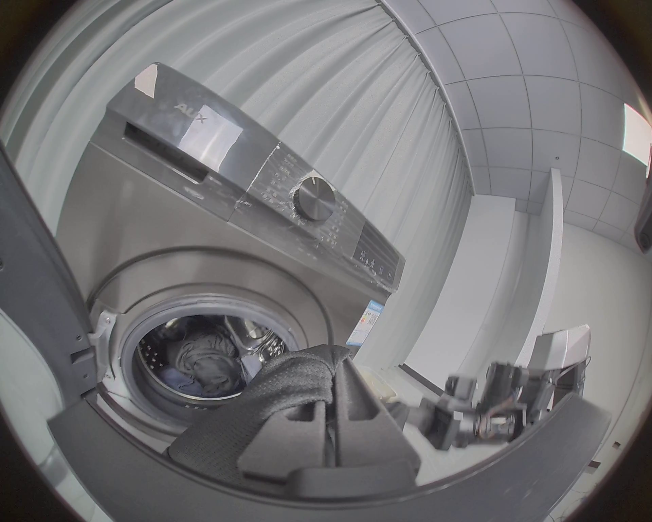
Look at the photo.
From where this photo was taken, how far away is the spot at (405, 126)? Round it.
About 1.01 metres.
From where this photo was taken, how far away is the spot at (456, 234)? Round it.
About 2.00 metres.
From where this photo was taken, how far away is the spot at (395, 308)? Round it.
About 1.46 metres.
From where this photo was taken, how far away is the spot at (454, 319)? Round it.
About 1.87 metres.
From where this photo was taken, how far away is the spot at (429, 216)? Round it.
About 1.43 metres.
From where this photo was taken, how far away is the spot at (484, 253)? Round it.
About 1.89 metres.
